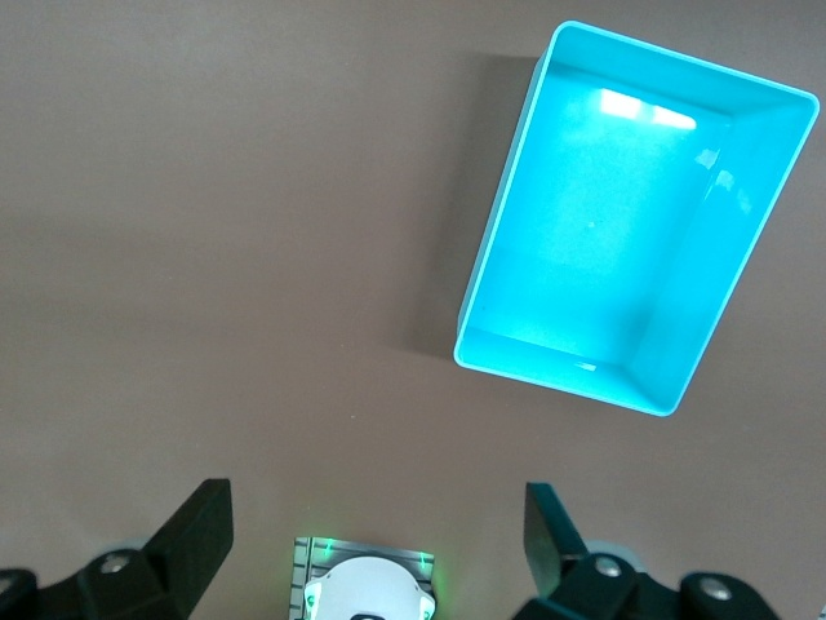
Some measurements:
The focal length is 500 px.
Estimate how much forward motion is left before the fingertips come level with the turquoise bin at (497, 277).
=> Approximately 41.9 cm
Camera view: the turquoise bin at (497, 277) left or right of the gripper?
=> Right
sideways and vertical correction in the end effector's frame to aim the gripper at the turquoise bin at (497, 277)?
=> Right by 10.8 cm and up by 5.2 cm
